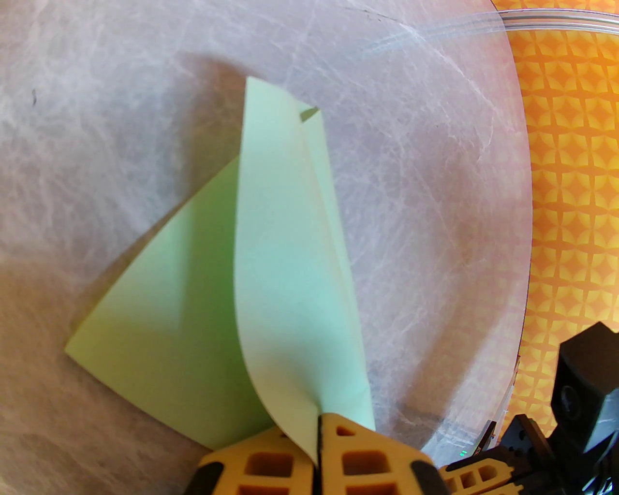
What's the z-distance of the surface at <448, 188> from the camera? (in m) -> about 0.153 meters
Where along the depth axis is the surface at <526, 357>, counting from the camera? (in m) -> about 0.565 meters
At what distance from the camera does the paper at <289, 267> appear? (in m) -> about 0.096 meters
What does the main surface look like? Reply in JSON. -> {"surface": "pale, whitish-grey with fine web-like streaks", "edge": "curved"}
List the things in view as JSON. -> ["green folded paper", "yellow-orange and black gripper", "pale streaked surface with a curved edge", "orange patterned surface", "black device at lower right"]
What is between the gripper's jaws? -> Green folded paper
